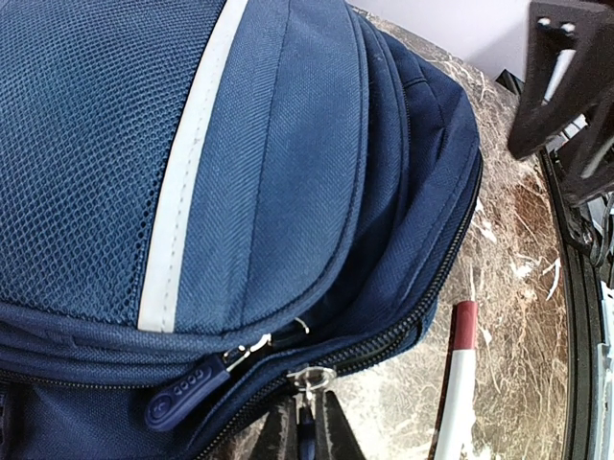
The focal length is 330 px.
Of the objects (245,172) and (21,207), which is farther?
(245,172)

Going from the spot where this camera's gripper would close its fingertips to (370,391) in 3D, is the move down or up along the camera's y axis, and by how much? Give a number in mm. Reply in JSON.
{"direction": "down", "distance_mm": 23}

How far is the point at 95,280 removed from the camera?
68 mm

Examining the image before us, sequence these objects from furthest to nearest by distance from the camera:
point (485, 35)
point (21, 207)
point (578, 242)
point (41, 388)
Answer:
point (485, 35) > point (578, 242) > point (41, 388) > point (21, 207)

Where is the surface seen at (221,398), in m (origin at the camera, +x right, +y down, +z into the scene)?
(-0.023, 0.049, 0.086)

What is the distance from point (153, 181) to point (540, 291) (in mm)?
266

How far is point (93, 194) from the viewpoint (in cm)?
7.3

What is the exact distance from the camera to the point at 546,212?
10.05 inches

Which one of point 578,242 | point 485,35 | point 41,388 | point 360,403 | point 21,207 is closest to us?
point 21,207

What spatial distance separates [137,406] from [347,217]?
91mm

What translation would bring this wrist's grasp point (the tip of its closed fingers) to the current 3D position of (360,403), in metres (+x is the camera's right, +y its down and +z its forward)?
(0.027, 0.028, 0.047)

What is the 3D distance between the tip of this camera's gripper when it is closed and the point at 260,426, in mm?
47

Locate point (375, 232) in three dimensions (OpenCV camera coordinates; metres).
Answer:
(0.027, 0.000, 0.113)

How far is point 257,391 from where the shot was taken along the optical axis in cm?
8.6

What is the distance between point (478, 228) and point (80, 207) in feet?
0.77

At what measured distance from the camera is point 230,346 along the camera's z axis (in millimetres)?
80

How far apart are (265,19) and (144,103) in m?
0.07

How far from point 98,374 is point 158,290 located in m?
0.03

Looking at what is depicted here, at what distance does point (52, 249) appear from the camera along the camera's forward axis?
6.4 centimetres

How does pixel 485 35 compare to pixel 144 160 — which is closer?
pixel 144 160

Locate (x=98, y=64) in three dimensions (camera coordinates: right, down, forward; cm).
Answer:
(-5.8, -4.8, 7.4)

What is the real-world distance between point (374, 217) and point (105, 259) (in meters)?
0.09

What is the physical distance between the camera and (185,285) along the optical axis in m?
0.08

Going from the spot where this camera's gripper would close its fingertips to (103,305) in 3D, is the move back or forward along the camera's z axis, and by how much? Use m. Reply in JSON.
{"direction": "back", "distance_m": 0.024}

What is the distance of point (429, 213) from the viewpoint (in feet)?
0.34

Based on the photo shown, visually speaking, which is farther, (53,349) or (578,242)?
(578,242)

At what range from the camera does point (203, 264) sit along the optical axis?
8.3 centimetres
